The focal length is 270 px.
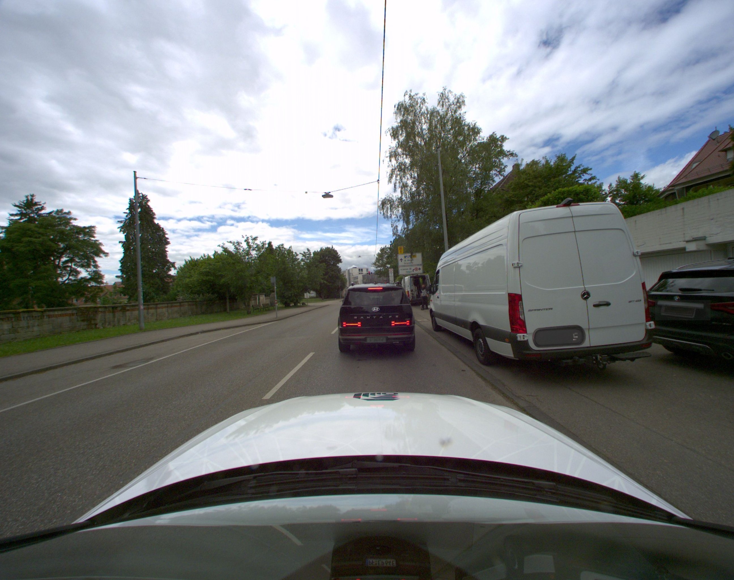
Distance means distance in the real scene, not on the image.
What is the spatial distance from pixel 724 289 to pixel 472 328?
139 inches

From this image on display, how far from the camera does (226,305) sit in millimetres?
30555

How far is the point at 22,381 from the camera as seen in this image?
20.6ft

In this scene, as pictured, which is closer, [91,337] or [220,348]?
[220,348]

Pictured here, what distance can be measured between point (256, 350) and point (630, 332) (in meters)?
7.94

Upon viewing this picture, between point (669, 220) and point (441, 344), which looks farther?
point (669, 220)

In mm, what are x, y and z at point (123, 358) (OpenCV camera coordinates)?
(-7532, 2095, 8324)

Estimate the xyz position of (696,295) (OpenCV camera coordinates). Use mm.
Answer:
(4647, 97, 3935)

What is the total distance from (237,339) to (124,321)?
12.2 metres

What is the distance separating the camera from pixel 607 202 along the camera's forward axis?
13.4ft

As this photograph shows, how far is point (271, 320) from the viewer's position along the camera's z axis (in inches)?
705

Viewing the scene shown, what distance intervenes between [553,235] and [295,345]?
21.7ft

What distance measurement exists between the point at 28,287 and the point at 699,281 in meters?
54.3

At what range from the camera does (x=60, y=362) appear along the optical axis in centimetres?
776

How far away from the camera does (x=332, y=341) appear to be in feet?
27.2

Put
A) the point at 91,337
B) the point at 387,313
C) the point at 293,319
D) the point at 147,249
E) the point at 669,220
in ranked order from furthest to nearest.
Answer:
the point at 147,249 > the point at 293,319 > the point at 91,337 > the point at 669,220 > the point at 387,313

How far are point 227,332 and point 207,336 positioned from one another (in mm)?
935

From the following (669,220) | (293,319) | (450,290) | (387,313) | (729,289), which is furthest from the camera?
(293,319)

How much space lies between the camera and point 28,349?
969 cm

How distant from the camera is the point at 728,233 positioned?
7.13m

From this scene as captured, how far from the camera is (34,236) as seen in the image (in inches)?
1315

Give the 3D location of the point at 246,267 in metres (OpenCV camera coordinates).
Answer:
(-9.93, -1.65, 21.70)

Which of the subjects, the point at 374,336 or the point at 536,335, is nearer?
the point at 536,335
